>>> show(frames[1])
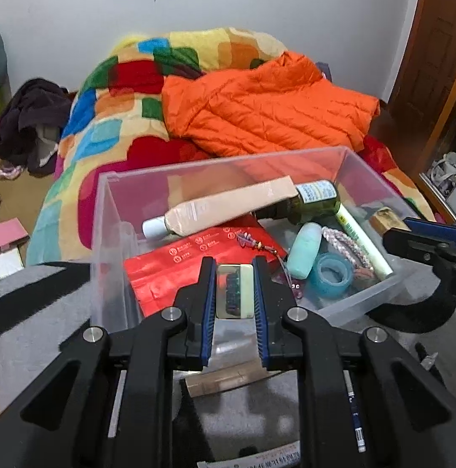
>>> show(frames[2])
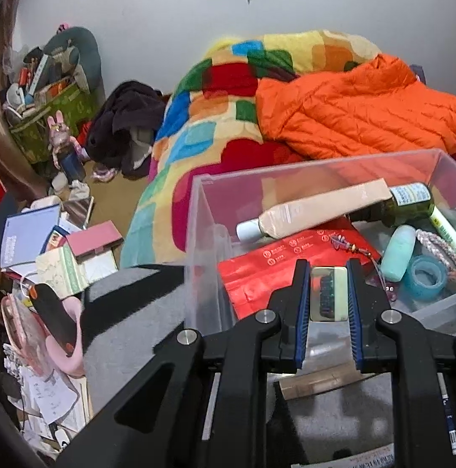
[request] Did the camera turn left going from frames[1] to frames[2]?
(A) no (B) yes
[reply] B
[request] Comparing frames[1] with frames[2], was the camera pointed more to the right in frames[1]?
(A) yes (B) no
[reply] A
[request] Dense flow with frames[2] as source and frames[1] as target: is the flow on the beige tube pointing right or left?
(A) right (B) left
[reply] B
